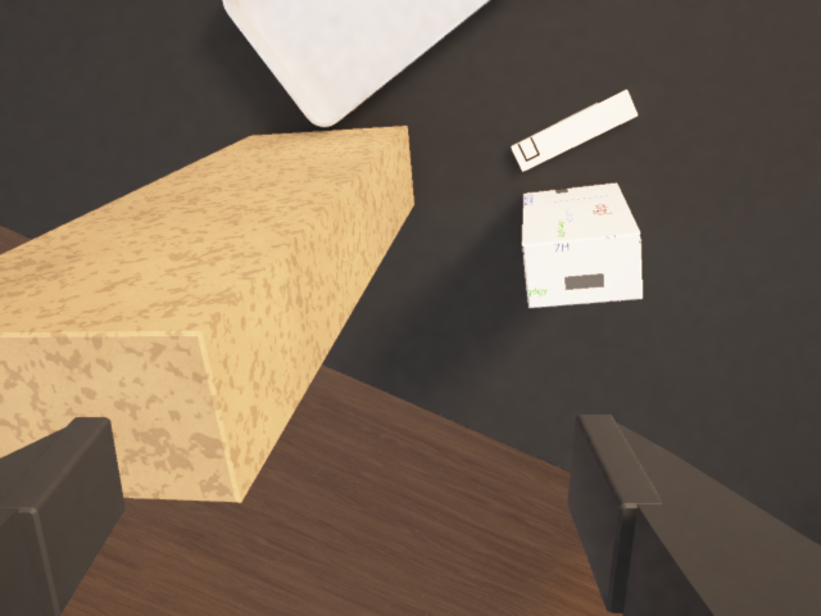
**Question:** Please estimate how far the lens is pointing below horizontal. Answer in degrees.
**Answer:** 64°.

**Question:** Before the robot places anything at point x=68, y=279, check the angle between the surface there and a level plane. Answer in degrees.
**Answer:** 90°.

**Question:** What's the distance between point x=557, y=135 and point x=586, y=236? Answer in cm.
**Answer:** 9 centimeters.

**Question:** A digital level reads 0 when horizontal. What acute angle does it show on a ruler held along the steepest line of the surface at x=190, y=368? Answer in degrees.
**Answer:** 0°.

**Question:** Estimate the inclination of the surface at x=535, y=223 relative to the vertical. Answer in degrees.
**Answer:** 0°.

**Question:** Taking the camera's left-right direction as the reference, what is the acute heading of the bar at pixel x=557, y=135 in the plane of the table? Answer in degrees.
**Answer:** 29°.

